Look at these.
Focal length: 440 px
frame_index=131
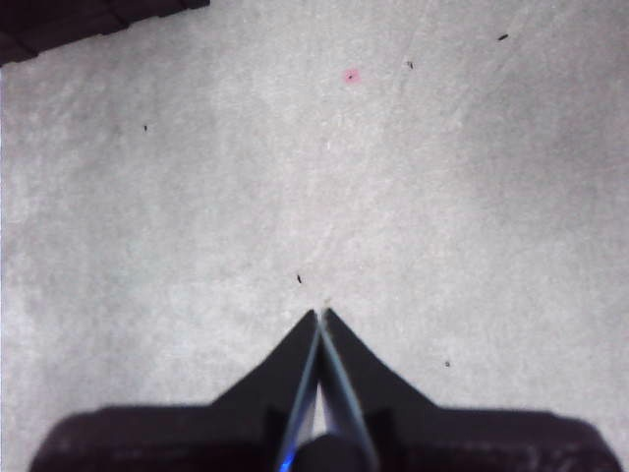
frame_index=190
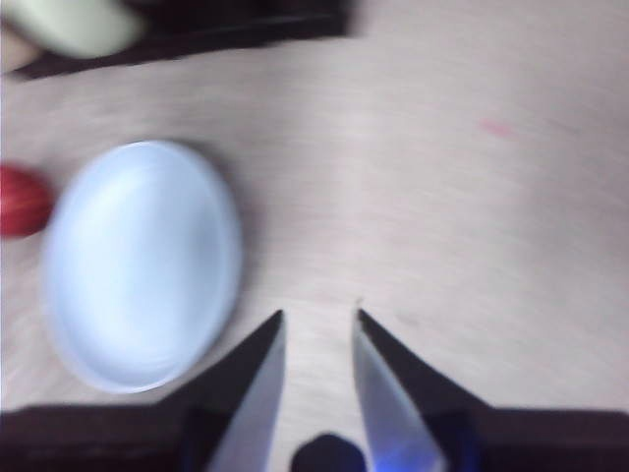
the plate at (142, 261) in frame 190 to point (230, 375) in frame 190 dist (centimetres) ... 32.1
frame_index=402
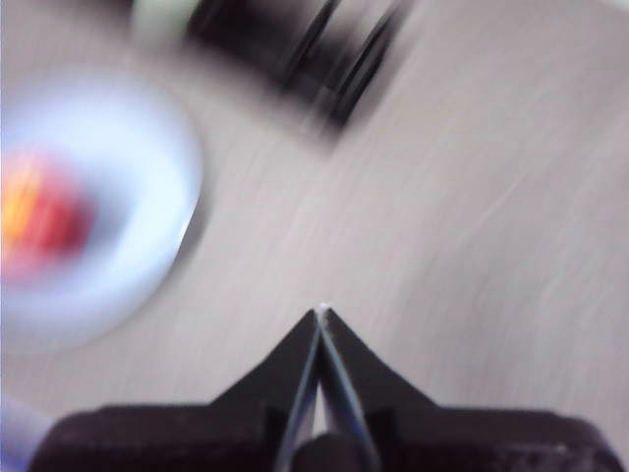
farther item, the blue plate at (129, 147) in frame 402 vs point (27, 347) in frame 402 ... blue plate at (129, 147) in frame 402
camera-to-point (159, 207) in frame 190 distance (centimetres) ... 38.3
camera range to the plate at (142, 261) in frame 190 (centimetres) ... 38.1
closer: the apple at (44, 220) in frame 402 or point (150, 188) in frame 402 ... apple at (44, 220) in frame 402
